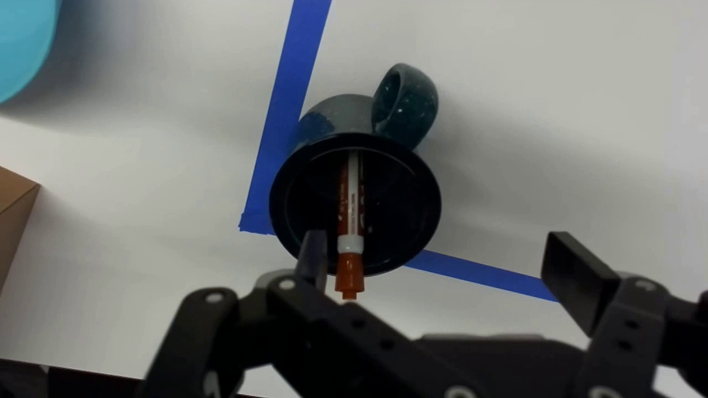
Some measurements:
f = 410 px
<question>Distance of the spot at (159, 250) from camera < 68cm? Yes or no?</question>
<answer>Yes</answer>
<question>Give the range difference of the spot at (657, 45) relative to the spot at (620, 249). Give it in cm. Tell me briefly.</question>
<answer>Close to -10.5cm.</answer>
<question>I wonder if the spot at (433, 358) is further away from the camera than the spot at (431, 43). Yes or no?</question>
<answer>No</answer>
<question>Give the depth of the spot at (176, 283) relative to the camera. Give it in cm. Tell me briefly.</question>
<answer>Roughly 38.8cm.</answer>
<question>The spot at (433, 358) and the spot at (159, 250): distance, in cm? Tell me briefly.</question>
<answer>34.9cm or so.</answer>
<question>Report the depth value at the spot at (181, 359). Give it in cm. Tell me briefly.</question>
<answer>It's 8.7cm away.</answer>
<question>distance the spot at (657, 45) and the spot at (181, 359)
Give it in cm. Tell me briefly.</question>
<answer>Around 35.7cm.</answer>
